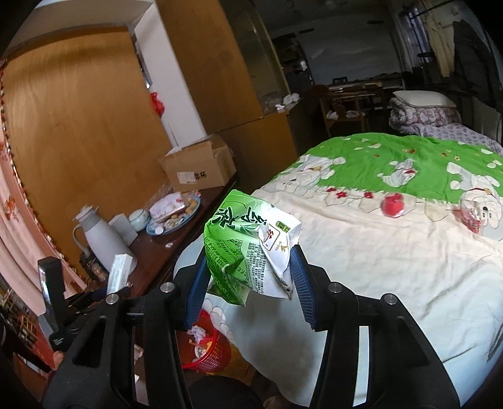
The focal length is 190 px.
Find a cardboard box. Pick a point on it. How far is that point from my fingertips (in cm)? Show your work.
Where the fingertips would meet: at (254, 253), depth ~ 12.9 cm
Cardboard box: at (203, 165), depth ~ 102.6 cm
Ahead = object depth - fingertip depth = 102.6 - 12.9 = 89.7 cm
Right of the fingertips ~ -27.0 cm
Down from the fingertips ~ -22.9 cm
Total distance = sqrt(ahead**2 + right**2 + down**2) = sqrt(89.7**2 + (-27.0)**2 + (-22.9)**2) = 96.4 cm
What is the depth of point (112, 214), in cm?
84.6
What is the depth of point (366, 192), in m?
0.415
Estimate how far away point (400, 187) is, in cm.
37.2
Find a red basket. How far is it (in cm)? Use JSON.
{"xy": [215, 360], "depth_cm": 39.9}
